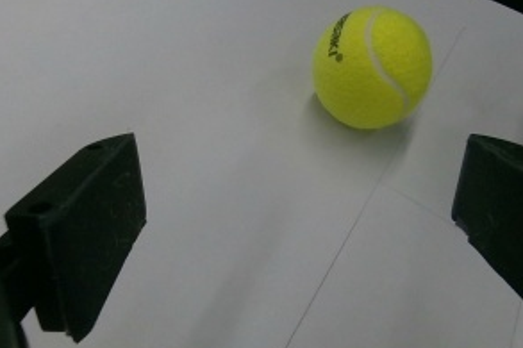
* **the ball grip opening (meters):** 0.061
